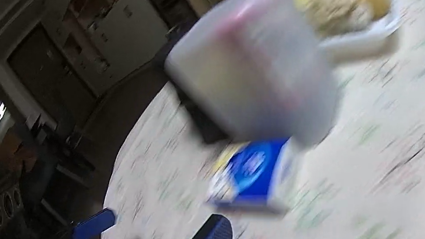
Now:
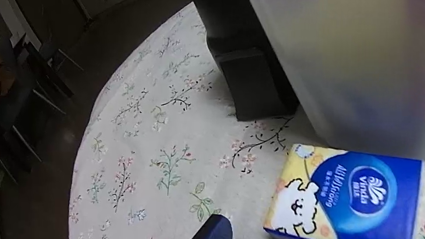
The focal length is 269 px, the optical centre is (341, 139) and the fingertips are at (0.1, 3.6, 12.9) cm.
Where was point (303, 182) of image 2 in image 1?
[221, 170]
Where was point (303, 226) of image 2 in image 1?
[217, 195]
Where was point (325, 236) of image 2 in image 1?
[228, 198]
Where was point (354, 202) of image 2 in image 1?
[243, 172]
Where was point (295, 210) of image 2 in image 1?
[215, 187]
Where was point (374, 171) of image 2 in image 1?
[259, 151]
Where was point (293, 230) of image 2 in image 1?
[215, 198]
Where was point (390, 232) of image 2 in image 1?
[261, 186]
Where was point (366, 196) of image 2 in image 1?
[250, 167]
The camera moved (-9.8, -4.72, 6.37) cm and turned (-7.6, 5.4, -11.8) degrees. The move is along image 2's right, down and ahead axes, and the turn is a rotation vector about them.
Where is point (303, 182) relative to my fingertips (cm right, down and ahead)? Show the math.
In image 1: (221, 170)
Lens distortion: too large to triangulate
Estimated depth: about 13.3 cm
Right of the camera = (x - centre x) * depth / focal length = (303 - 341) * 13.3 / 269 = -1.9 cm
Down from the camera = (y - centre y) * depth / focal length = (182 - 139) * 13.3 / 269 = 2.1 cm
Offset = (right, down, depth) - fingertips = (-1.9, 2.1, 13.3) - (0.1, 3.6, 12.9) = (-2.0, -1.5, 0.4) cm
Is that point where the fingertips would close? maybe
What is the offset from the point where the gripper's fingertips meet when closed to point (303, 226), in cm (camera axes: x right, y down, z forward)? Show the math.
In image 1: (217, 195)
Lens distortion: too large to triangulate
Estimated depth: about 12.2 cm
Right of the camera: about -1.8 cm
Down from the camera: about 4.1 cm
Offset = (right, down, depth) - fingertips = (-1.8, 4.1, 12.2) - (0.1, 3.6, 12.9) = (-1.9, 0.5, -0.7) cm
Is that point where the fingertips would close? yes
